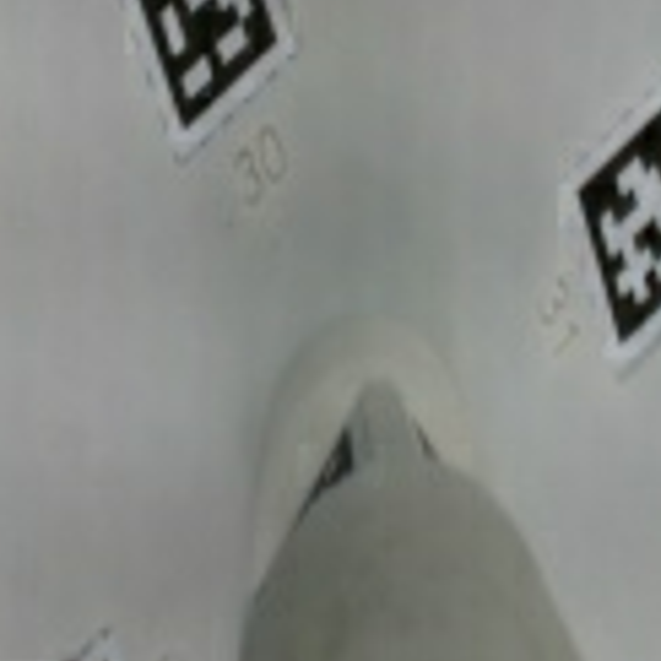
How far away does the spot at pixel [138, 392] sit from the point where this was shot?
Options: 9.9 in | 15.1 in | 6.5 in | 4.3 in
6.5 in
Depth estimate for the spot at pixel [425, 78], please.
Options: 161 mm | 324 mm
161 mm
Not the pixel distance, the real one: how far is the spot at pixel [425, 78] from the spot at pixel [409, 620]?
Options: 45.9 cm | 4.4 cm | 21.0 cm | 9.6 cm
9.6 cm
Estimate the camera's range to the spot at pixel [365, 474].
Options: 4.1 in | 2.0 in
4.1 in
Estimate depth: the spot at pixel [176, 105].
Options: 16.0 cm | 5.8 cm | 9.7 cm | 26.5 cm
16.0 cm
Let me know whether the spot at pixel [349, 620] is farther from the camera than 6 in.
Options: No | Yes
No
